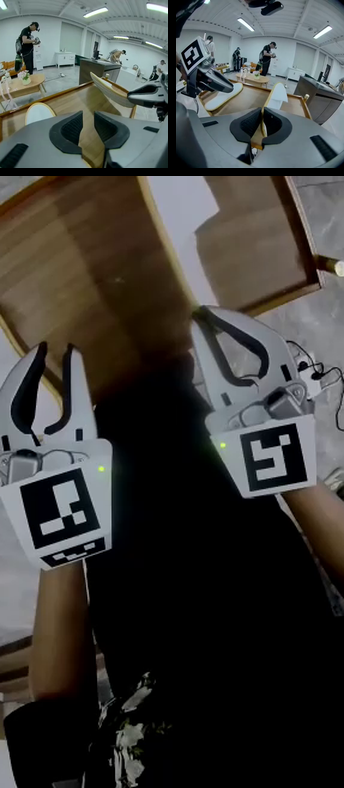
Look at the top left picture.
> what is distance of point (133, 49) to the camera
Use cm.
approx. 346.5 centimeters
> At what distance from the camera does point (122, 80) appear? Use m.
approx. 1.732 meters
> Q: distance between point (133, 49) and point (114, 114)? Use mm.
approx. 5979 millimeters
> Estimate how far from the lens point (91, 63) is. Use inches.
approx. 29.5 inches
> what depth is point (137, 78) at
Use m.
approx. 2.916 meters
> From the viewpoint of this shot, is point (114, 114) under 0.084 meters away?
no
